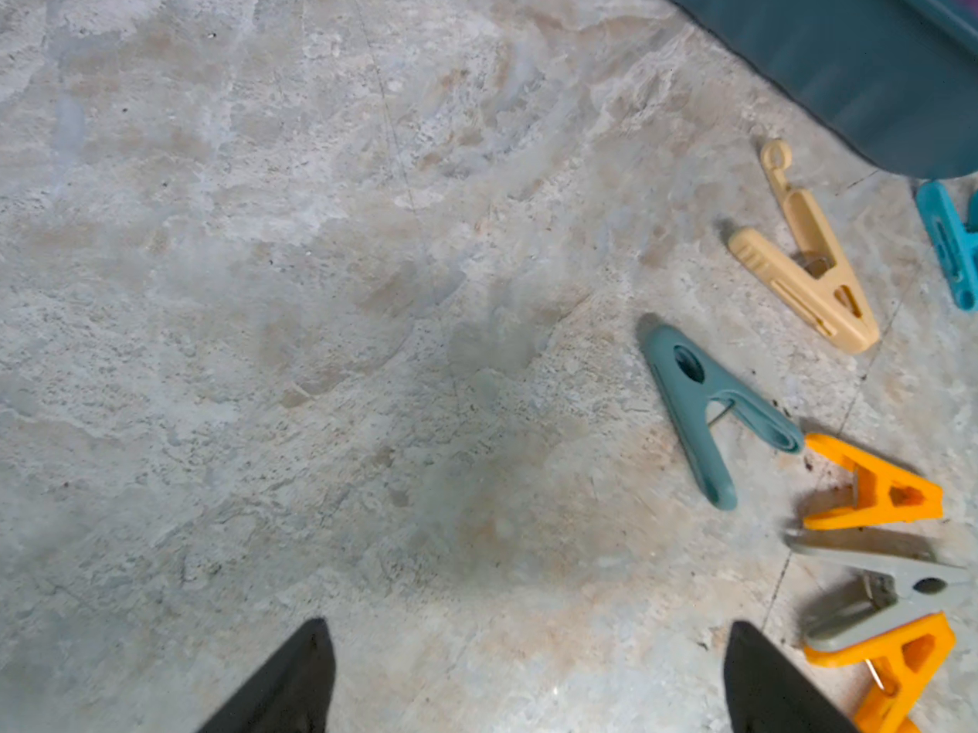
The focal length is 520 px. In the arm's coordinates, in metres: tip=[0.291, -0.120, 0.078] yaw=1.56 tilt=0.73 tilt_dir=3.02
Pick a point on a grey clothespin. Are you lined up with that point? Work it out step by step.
Grey clothespin: at (911, 587)
Where the gripper would land, going straight down: (506, 571)
Gap right in the image ≈ 0.127 m
Gap up in the image ≈ -0.005 m
Image right, in the arm's axes = (cos(yaw), sin(yaw)) = (cos(1.56), sin(1.56)) = (0.011, 1.000)
Image up, in the arm's axes = (-sin(yaw), cos(yaw)) = (-1.000, 0.011)
Move = gap right * image right + gap up * image up = 0.127 * (0.011, 1.000) + (-0.005) * (-1.000, 0.011) = (0.006, 0.127) m
Target = tip + move = (0.291, -0.120) + (0.006, 0.127) = (0.297, 0.007) m
Distance to move = sqrt(0.006^2 + 0.127^2) = 0.127 m
Lined up (within 0.02 m)? 0.127 >= 0.02, so no
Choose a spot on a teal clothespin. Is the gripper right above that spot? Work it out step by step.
Teal clothespin: at (695, 384)
Where the gripper would land, going straight down: (506, 571)
Gap right in the image ≈ 0.059 m
Gap up in the image ≈ 0.054 m
Image right, in the arm's axes = (cos(yaw), sin(yaw)) = (cos(1.56), sin(1.56)) = (0.011, 1.000)
Image up, in the arm's axes = (-sin(yaw), cos(yaw)) = (-1.000, 0.011)
Move = gap right * image right + gap up * image up = 0.059 * (0.011, 1.000) + 0.054 * (-1.000, 0.011) = (-0.053, 0.060) m
Target = tip + move = (0.291, -0.120) + (-0.053, 0.060) = (0.238, -0.060) m
Distance to move = sqrt((-0.053)^2 + 0.060^2) = 0.080 m
Lined up (within 0.02 m)? 0.080 >= 0.02, so no
